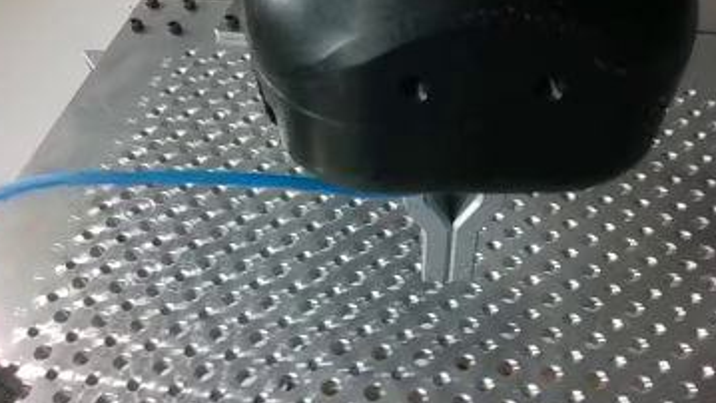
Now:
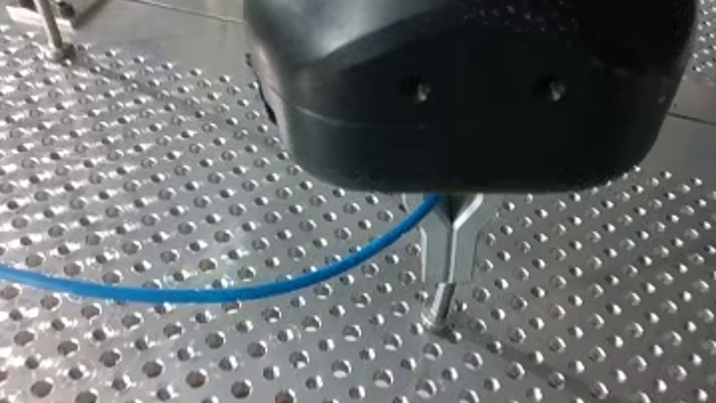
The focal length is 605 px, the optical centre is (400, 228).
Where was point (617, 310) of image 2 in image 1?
out of view
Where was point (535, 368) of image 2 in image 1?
out of view
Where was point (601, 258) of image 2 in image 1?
out of view
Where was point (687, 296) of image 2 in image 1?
out of view
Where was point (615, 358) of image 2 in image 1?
out of view
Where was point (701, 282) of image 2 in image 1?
out of view
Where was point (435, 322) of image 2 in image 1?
out of view
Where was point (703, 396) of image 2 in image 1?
out of view
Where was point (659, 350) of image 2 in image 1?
out of view
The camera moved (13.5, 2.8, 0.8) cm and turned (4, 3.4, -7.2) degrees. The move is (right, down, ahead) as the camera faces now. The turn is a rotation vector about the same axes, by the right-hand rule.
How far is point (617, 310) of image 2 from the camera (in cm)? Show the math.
Match in image 1: out of view, so can't triangulate
Estimated depth: about 32.7 cm
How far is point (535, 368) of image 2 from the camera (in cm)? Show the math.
Match in image 1: out of view, so can't triangulate
Estimated depth: about 29.6 cm
